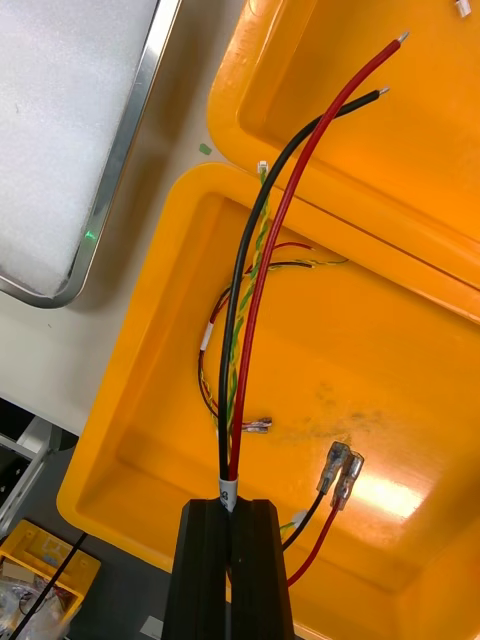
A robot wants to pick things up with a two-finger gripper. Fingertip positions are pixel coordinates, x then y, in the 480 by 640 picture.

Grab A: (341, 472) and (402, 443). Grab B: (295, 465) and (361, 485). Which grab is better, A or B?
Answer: B

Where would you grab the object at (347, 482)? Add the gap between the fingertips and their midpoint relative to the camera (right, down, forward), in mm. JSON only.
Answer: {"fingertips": [[307, 449], [367, 465]], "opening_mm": 44, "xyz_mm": [78, 102, 291]}

